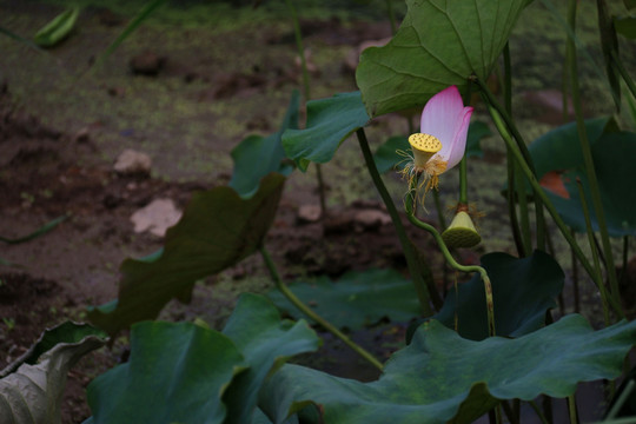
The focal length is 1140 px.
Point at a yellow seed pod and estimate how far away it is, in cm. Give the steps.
Pixel: (462, 232)
Opposite edges: (456, 246), (466, 213)
Size in pixels = √((466 − 456)² + (246 − 213)²) = 34 px
Physical size ≈ 3.3 cm
Depth = focal length × physical size / size in pixels = 1140 × 3.3 / 34 = 110.6 cm
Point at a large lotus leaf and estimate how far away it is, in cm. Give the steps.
Pixel: (192, 252)
Opposite edges: (98, 325), (284, 179)
Size in pixels = √((284 − 98)² + (325 − 179)²) = 236 px
Physical size ≈ 25.5 cm
Depth = focal length × physical size / size in pixels = 1140 × 25.5 / 236 = 123.2 cm
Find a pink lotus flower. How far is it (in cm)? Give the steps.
Pixel: (438, 138)
Opposite edges: (422, 200), (456, 87)
Size in pixels = √((456 − 422)² + (200 − 87)²) = 118 px
Physical size ≈ 11.1 cm
Depth = focal length × physical size / size in pixels = 1140 × 11.1 / 118 = 107.2 cm
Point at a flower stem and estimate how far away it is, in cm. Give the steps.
Pixel: (548, 201)
Opposite edges: (484, 95), (621, 317)
Size in pixels = √((621 − 484)² + (317 − 95)²) = 261 px
Physical size ≈ 25.5 cm
Depth = focal length × physical size / size in pixels = 1140 × 25.5 / 261 = 111.4 cm
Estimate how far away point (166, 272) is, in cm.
124.3
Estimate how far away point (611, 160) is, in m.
1.47
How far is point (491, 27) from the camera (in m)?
1.10
